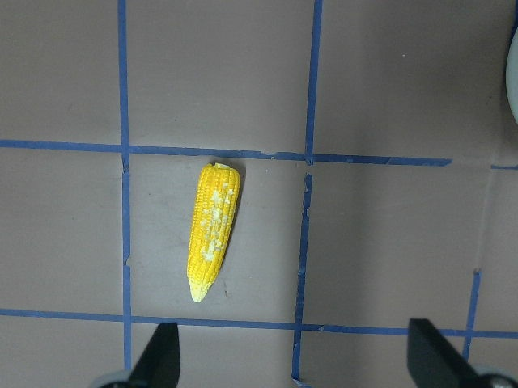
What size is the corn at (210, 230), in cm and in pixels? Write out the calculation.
Physical size ≈ 18.3 cm
Endpoints: (198, 302), (222, 165)
Apparent size = √((222 − 198)² + (302 − 165)²) = 139 px
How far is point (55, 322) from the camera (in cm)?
52.7
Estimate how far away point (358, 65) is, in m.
0.463
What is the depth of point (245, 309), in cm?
52.1
